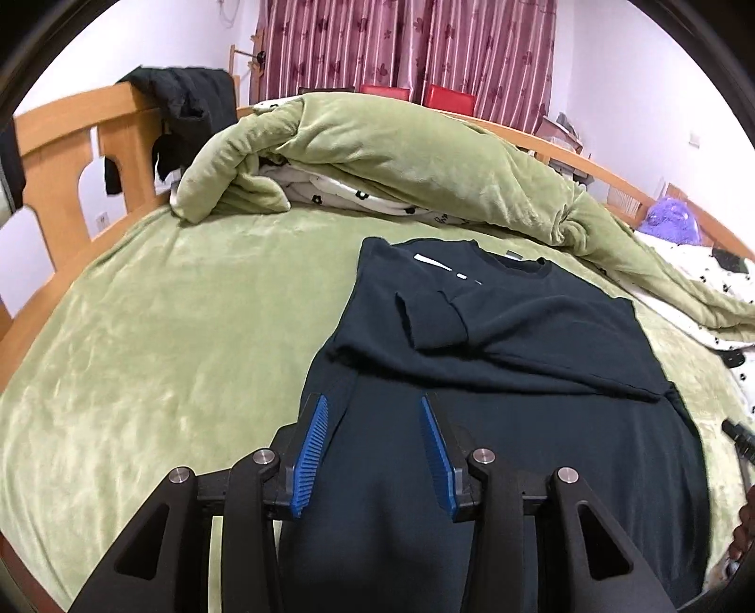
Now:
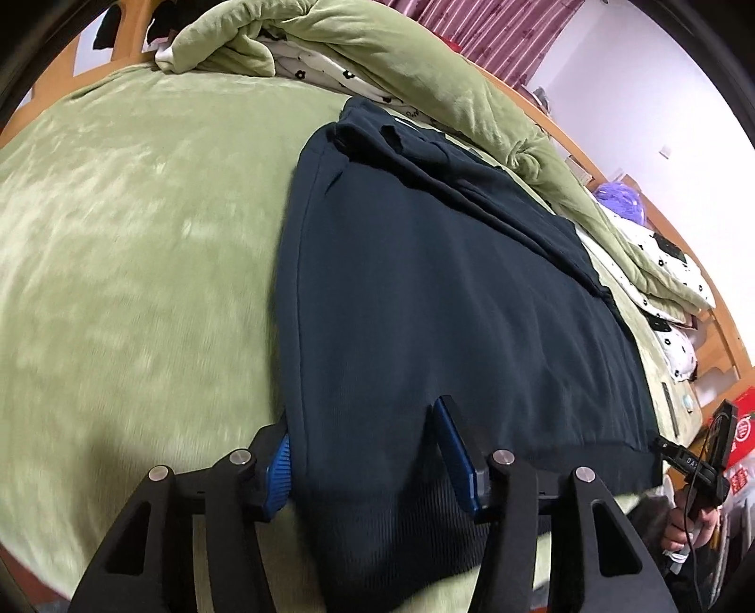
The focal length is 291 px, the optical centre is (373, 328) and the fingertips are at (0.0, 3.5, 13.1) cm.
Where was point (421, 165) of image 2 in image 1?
[438, 353]
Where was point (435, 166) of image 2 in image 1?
[455, 346]
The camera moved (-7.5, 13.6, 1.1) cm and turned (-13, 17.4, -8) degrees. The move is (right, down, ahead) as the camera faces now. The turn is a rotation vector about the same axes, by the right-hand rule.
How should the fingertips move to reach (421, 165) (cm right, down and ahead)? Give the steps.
In image 1: (438, 353)
Lens distortion: too large to triangulate
Estimated depth ≈ 27.2 cm
Right of the camera ≈ 5.1 cm
Down from the camera ≈ -17.3 cm
From the fingertips = (right, down, depth) - fingertips = (5.1, -17.3, 27.2) - (0.0, 3.5, 13.1) = (5.1, -20.8, 14.1) cm
Between the fingers? no
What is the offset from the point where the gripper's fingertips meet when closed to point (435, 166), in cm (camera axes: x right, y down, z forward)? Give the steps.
In image 1: (455, 346)
Lens distortion: too large to triangulate
Estimated depth ≈ 27.6 cm
Right of the camera ≈ 6.8 cm
Down from the camera ≈ -17.6 cm
From the fingertips = (right, down, depth) - fingertips = (6.8, -17.6, 27.6) - (0.0, 3.5, 13.1) = (6.8, -21.1, 14.5) cm
Between the fingers? no
